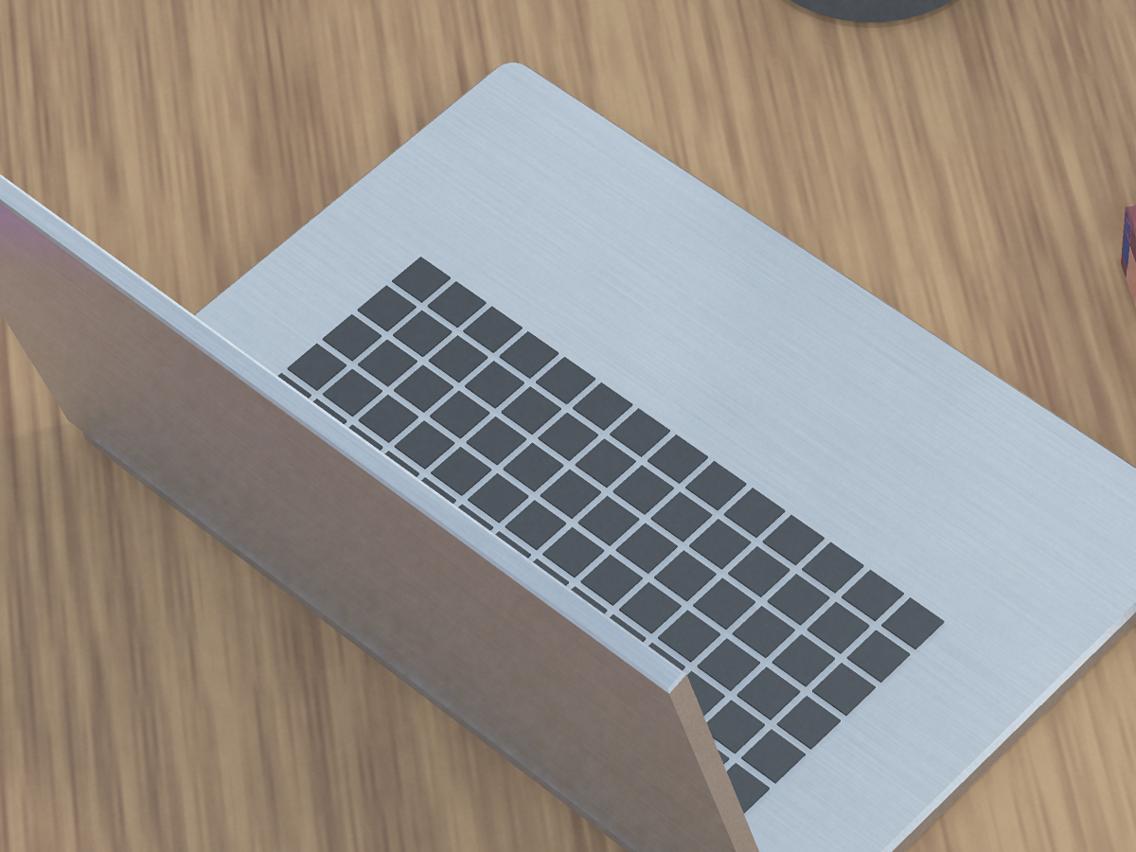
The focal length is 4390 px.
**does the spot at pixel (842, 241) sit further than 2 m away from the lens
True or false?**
false

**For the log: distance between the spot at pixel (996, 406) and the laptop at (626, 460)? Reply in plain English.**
distance from the spot at pixel (996, 406) to the laptop at (626, 460) is roughly 0.14 m

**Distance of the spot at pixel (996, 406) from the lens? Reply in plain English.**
The camera sees the spot at pixel (996, 406) at a depth of 1.64 m.

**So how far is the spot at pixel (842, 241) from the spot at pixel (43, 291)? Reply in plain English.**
Measured point to point, the spot at pixel (842, 241) and the spot at pixel (43, 291) are 0.35 m apart.

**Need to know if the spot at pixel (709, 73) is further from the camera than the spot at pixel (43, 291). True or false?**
true

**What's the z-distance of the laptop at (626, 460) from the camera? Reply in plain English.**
The photo places the laptop at (626, 460) at a depth of 1.63 m.

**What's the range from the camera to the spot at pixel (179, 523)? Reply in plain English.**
The spot at pixel (179, 523) appears at a camera distance of 1.64 m.

